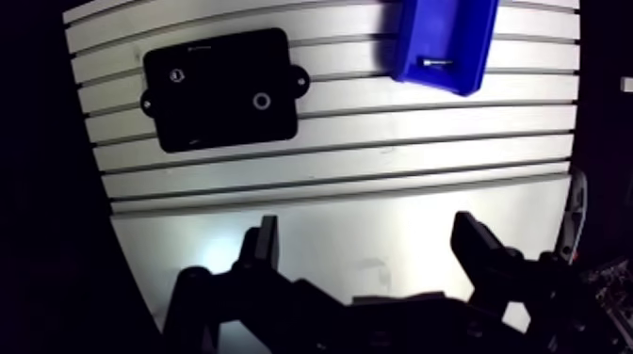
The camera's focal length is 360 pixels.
Tell me if point (x=292, y=208) is beyond 1 m from the camera.
1) No 2) Yes
=> 1
Point (x=477, y=321) or point (x=384, y=254), farther from camera?
1) point (x=384, y=254) 2) point (x=477, y=321)
=> 1
Is it point (x=280, y=174) or point (x=363, y=27) that's closer to the camera?
1) point (x=363, y=27) 2) point (x=280, y=174)
=> 1
Estimate depth: point (x=234, y=146).
1) 0.510 m 2) 0.759 m 3) 0.343 m 4) 1.130 m
=> 1
what is distance between point (x=363, y=27) and point (x=384, y=254)
1) 0.347 m 2) 0.712 m
=> 1
What's the range from the camera to point (x=167, y=252)?
1) 2.835 m 2) 0.579 m 3) 0.984 m 4) 1.670 m
=> 2
What is the Euclidean distance between point (x=477, y=321) and point (x=167, y=252)?
1) 0.577 m 2) 0.875 m 3) 0.380 m
=> 1
